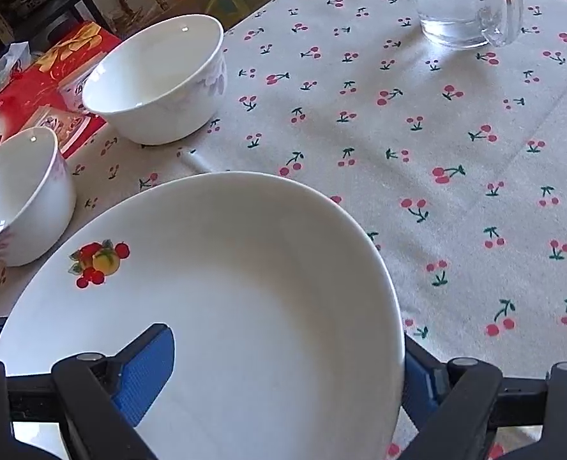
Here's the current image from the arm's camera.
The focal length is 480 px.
Checking: how far is the point at (x=541, y=448) from my camera right now? No need to be exact.

6 centimetres.

Checking: how far is the point at (x=478, y=83) from my camera right now? No need to be exact.

27 centimetres.

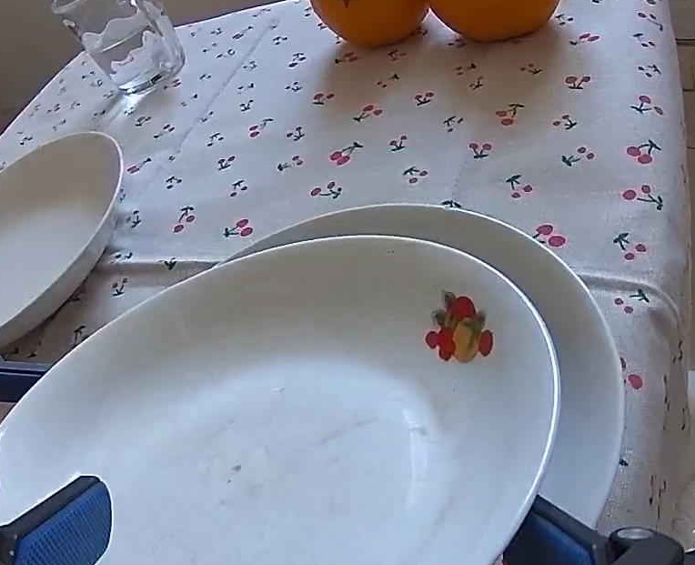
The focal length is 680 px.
Checking: how far is the point at (x=499, y=84) from my camera right now? No need to be exact.

34 centimetres.

Checking: how far is the point at (x=226, y=427) from my camera right now? No need to be exact.

19 centimetres.

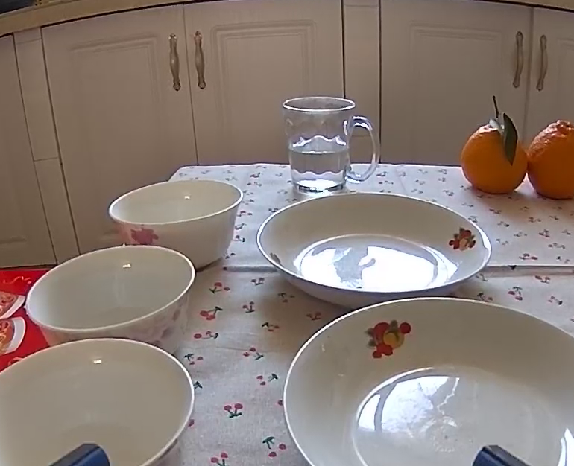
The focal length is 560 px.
Checking: how far is the point at (x=95, y=235) from my camera right now? No need to be exact.

149 centimetres.

Checking: how far is the point at (x=450, y=110) from my camera right now? No need to be exact.

132 centimetres.

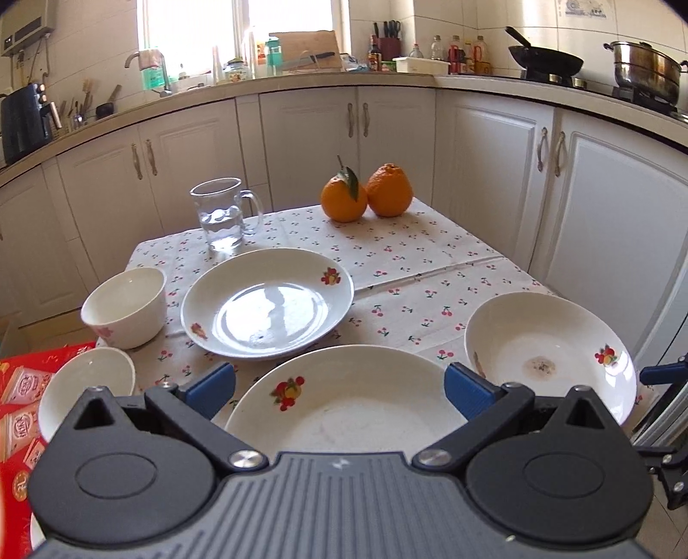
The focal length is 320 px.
Checking: how far is the point at (x=421, y=162) from my camera right now? No need to be exact.

135 centimetres.

Checking: how far is the point at (x=222, y=337) from my camera right now? No need to be exact.

31 centimetres.

